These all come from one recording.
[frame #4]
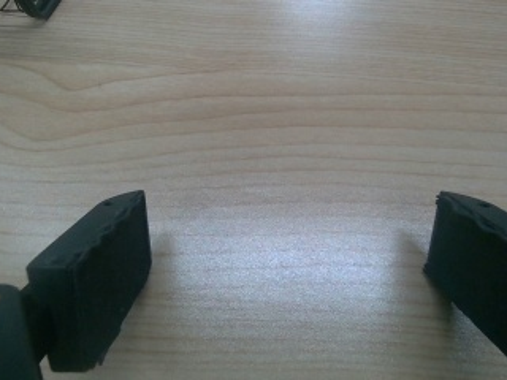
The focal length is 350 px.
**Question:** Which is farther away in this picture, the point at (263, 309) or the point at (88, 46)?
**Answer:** The point at (88, 46) is further away.

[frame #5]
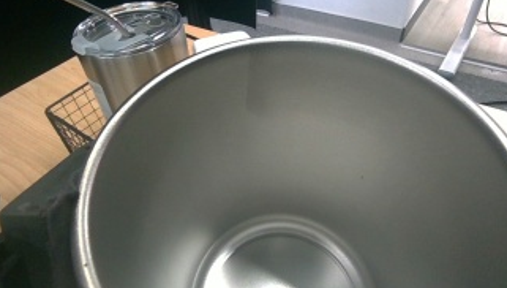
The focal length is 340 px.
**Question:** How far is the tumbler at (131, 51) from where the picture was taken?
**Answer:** 251 mm from the camera.

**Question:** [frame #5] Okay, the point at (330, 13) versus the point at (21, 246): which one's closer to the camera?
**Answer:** The point at (21, 246) sits closer.

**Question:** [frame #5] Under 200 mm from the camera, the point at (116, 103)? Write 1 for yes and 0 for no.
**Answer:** 0

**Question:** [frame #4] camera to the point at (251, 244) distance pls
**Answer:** Maybe 109 mm.

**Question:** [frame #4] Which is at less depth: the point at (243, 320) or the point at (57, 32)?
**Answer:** the point at (243, 320)

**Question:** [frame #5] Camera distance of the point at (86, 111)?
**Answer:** Depth: 469 mm.

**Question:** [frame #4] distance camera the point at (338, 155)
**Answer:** 124 mm.

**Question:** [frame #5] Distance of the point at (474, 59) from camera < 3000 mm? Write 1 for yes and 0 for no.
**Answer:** 1

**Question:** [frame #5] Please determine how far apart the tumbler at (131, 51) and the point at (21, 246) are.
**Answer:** My estimate is 215 mm.

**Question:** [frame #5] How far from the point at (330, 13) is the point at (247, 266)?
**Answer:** Close to 1985 mm.

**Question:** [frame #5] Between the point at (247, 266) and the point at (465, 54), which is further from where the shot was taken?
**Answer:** The point at (465, 54) sits farther back.

